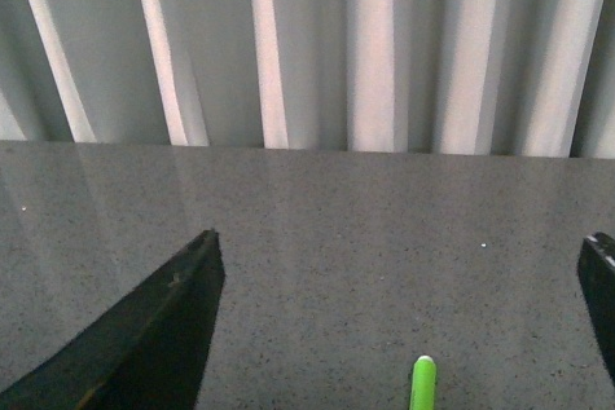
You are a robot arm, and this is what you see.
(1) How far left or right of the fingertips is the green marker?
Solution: 43 millimeters right
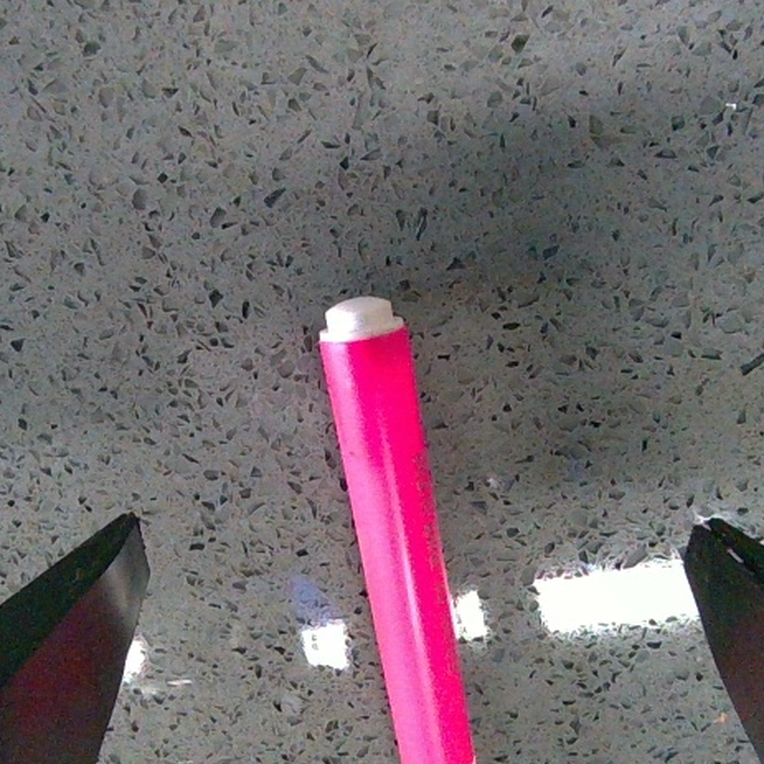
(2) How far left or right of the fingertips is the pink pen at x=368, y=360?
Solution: 5 millimeters left
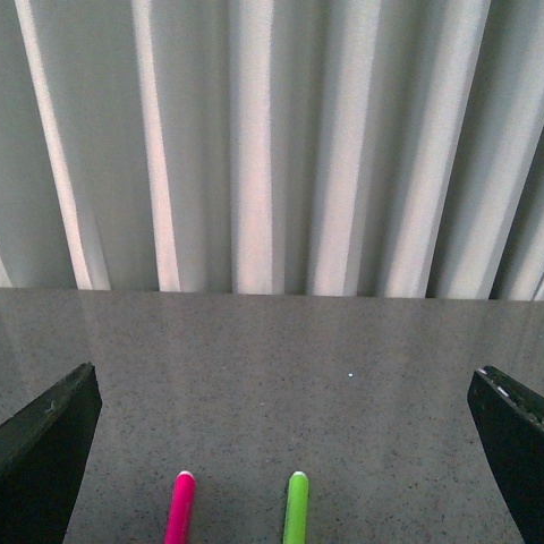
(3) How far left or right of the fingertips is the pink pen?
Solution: 54 millimeters left
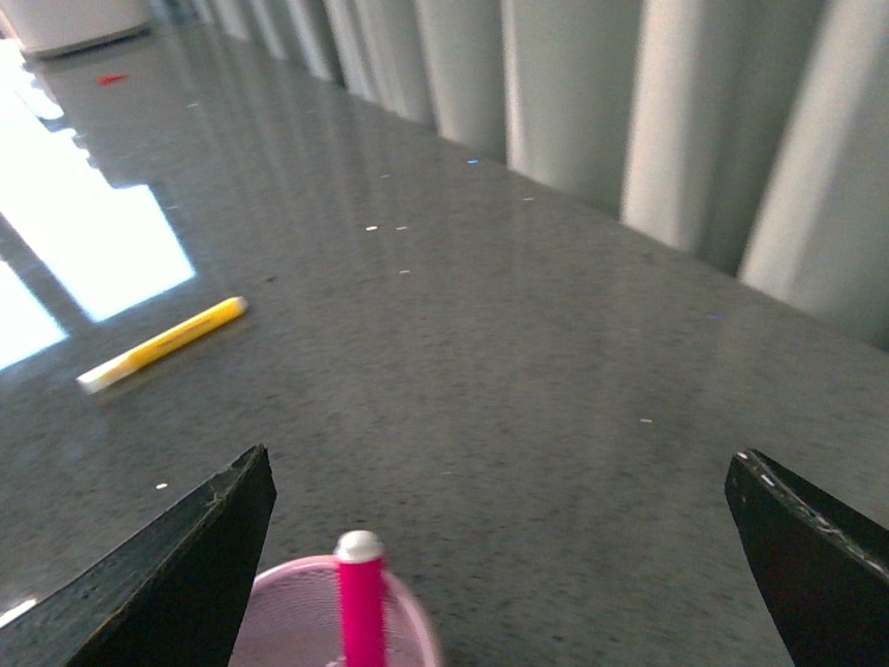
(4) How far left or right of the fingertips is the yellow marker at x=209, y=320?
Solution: 206 millimeters left
